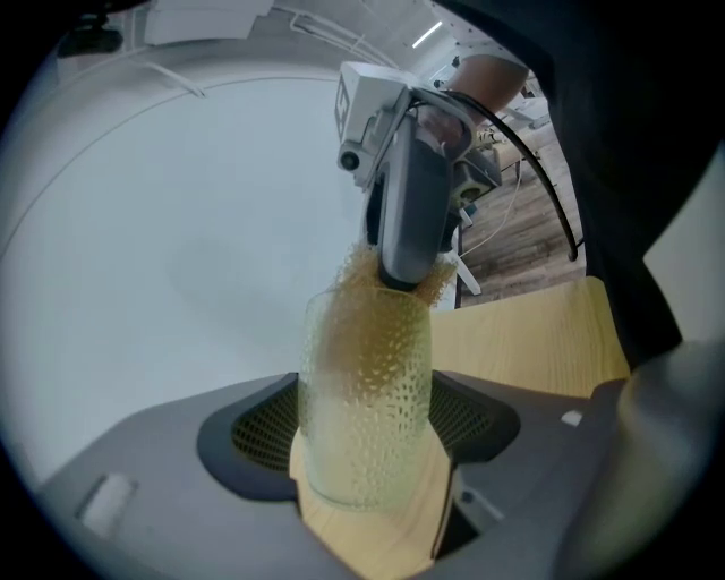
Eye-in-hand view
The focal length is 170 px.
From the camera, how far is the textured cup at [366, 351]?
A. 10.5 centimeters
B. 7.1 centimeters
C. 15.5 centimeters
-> B.
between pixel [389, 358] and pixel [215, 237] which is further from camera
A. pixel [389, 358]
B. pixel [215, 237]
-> B.
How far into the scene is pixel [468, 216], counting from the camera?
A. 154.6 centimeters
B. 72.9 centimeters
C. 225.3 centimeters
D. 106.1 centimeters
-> A.
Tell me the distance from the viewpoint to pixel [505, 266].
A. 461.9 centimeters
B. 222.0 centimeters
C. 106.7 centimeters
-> C.
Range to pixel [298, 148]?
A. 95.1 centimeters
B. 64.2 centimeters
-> B.
